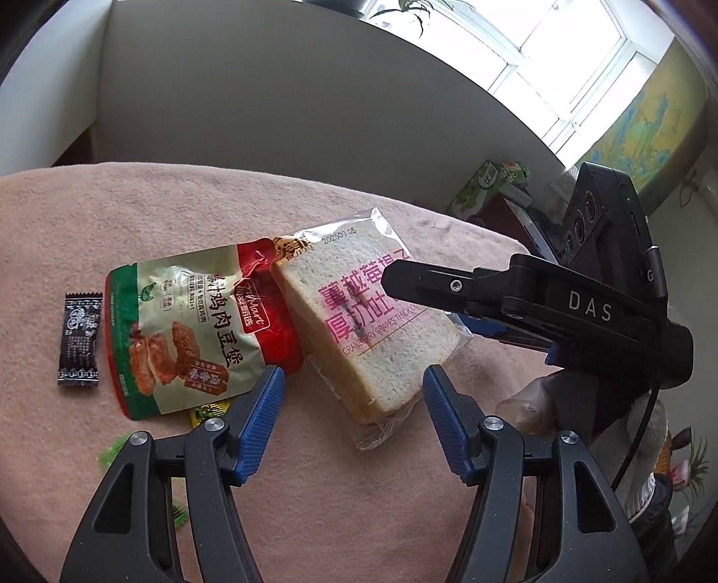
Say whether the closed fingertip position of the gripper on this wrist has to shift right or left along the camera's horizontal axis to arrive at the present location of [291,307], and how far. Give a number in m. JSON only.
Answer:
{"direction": "left", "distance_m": 0.029}

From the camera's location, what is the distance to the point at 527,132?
0.646 m

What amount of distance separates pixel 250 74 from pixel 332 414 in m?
0.637

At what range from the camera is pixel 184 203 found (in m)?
0.166

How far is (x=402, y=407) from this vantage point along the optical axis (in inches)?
4.93

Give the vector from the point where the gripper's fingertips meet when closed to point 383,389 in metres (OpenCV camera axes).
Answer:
(0.014, 0.008, -0.006)

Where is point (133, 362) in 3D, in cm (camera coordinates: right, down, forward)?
(-10.2, 3.0, 9.5)

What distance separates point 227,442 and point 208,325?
56 millimetres

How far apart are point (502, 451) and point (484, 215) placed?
0.859 meters

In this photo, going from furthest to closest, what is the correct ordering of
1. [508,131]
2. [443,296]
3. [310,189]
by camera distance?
[508,131] > [310,189] > [443,296]

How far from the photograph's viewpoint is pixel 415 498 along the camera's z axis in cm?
12.3

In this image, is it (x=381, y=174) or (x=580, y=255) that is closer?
(x=580, y=255)

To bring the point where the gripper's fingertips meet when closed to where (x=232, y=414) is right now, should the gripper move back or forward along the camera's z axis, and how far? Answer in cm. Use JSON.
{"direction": "back", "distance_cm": 5.1}

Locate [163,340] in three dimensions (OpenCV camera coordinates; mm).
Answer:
(-87, 19, 104)

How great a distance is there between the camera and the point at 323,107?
0.527 meters

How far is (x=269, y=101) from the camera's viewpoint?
480 mm

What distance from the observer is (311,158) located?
0.645 m

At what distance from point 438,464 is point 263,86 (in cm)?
68.4

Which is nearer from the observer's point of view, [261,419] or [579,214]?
[261,419]

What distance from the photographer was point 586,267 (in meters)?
0.116

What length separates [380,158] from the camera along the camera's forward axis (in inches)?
27.19

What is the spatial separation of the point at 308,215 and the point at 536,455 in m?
0.210

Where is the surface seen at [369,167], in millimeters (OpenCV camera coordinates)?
(42, -361, 708)

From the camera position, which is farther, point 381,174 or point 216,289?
point 381,174

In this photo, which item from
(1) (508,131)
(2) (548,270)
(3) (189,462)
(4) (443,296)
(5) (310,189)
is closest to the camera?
(3) (189,462)

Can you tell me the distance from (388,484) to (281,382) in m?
0.083

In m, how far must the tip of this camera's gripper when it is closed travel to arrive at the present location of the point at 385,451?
0.053
